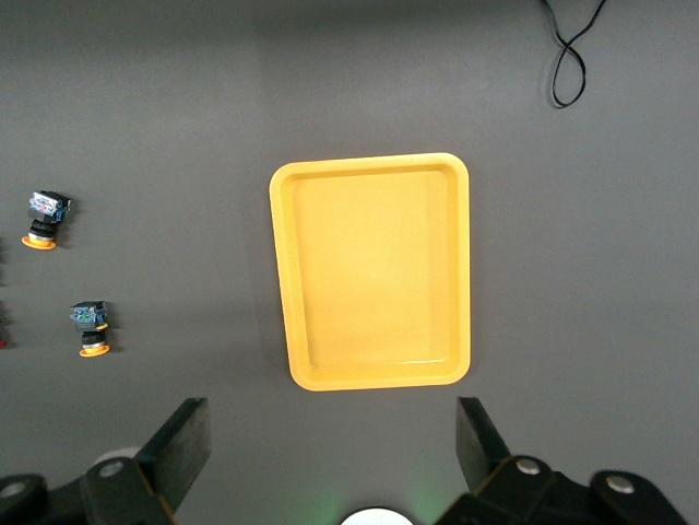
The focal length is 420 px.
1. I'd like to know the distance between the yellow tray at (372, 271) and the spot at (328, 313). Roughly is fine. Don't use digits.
Nine centimetres.
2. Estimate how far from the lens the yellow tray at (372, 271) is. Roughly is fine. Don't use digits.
Sixty-one centimetres.
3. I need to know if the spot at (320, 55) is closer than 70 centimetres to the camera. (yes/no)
Yes.
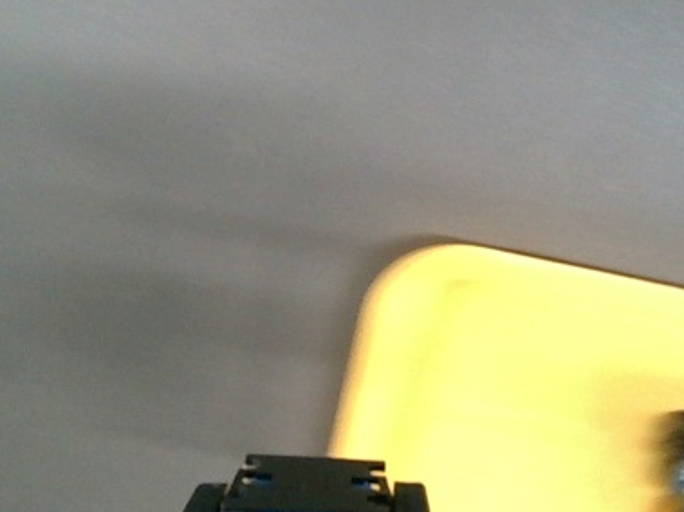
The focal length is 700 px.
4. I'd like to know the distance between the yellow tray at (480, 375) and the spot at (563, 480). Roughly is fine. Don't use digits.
Seven centimetres.
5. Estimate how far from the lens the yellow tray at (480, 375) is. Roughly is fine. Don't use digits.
Thirty-two centimetres.
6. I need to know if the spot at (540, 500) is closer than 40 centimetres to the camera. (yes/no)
Yes.
